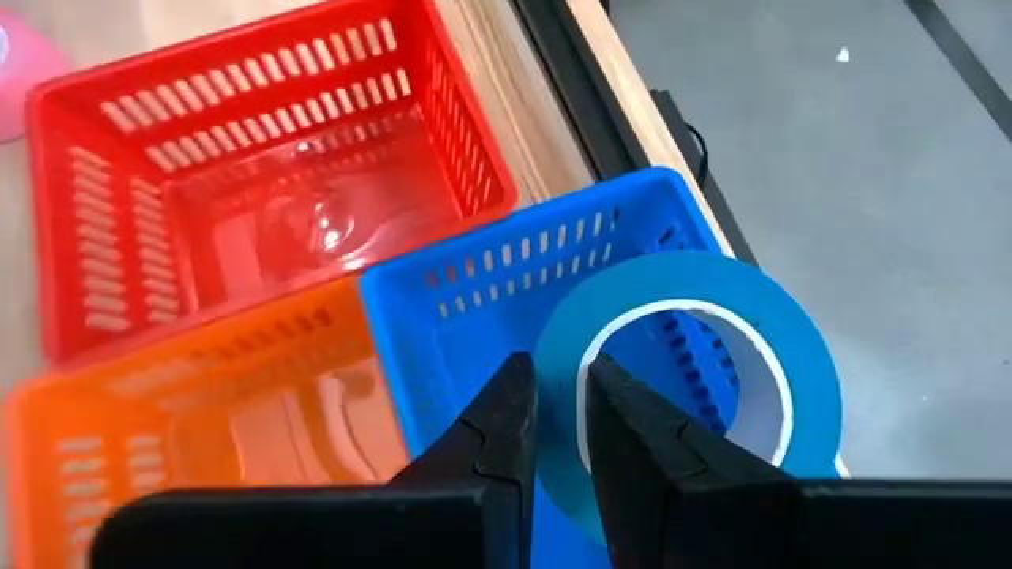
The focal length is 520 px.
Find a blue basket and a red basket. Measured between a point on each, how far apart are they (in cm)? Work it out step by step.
Blue basket: pixel (462, 299), depth ≈ 20.2 cm
Red basket: pixel (261, 157), depth ≈ 24.0 cm
Gap in the image plane ≈ 11.9 cm
Depth gap = 24.0 − 20.2 = 3.8 cm
Straight-line distance = √(gap in the image plane² + depth gap²) = √(11.9² + 3.8²) = 12.5 cm
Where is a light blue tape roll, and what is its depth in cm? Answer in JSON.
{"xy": [701, 283], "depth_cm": 10.0}
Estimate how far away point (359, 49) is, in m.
0.223
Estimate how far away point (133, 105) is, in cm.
20.4
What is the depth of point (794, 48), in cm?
128.4
